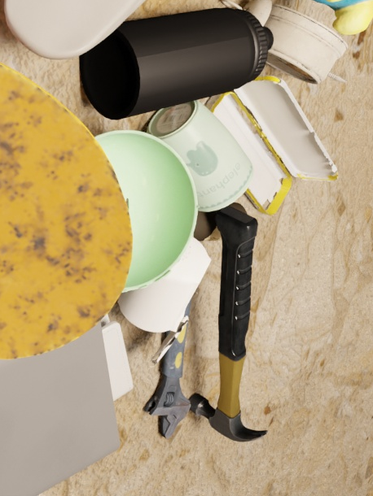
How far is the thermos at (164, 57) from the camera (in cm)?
73.1
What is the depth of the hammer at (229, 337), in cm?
88.3
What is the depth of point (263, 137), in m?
0.86
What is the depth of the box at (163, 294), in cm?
81.5
